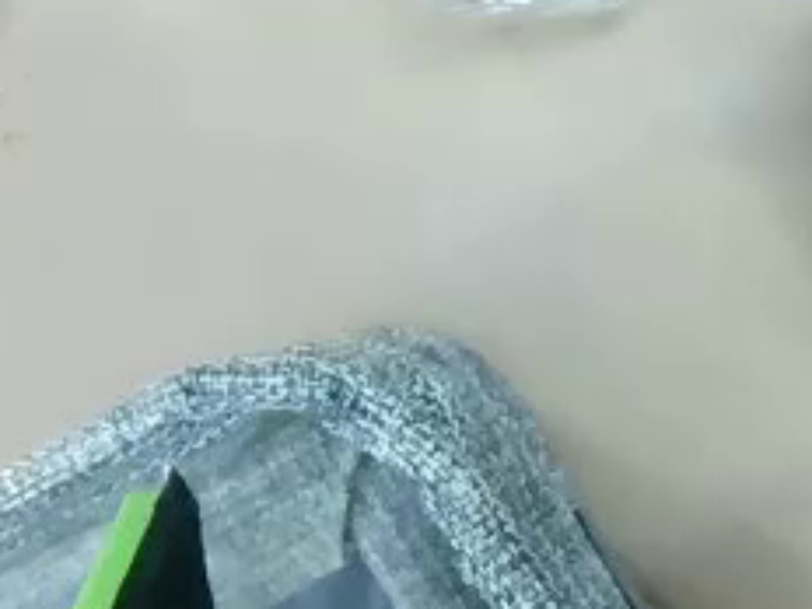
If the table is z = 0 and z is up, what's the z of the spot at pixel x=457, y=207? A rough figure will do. 0 cm
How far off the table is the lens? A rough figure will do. 24 cm
